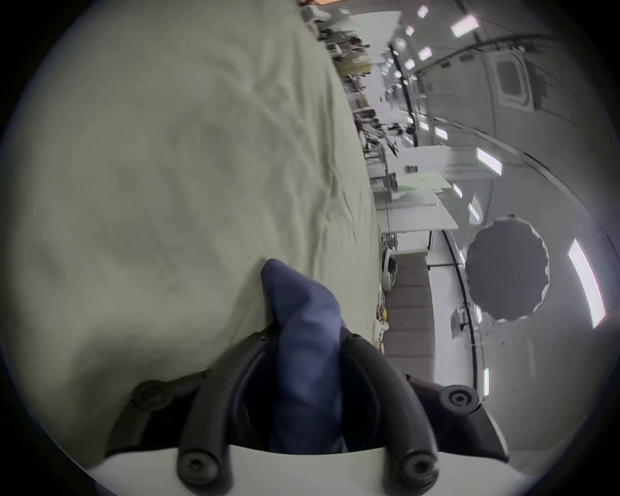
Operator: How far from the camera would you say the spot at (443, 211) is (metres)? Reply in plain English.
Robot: The camera is 2.91 m from the spot at (443, 211).
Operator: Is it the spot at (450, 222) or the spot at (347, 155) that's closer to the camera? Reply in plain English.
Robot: That's the spot at (347, 155).
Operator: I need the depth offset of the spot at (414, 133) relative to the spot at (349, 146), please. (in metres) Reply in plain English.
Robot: The spot at (414, 133) sits 2.71 m further back.
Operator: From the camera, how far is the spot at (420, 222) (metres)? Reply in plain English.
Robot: Maybe 2.87 m.
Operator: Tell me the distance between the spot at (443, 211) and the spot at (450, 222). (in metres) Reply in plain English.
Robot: Roughly 0.44 m.
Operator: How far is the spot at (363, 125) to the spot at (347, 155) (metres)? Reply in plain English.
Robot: Straight line: 4.03 m.
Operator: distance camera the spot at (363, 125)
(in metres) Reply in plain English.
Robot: Estimated at 3.37 m.
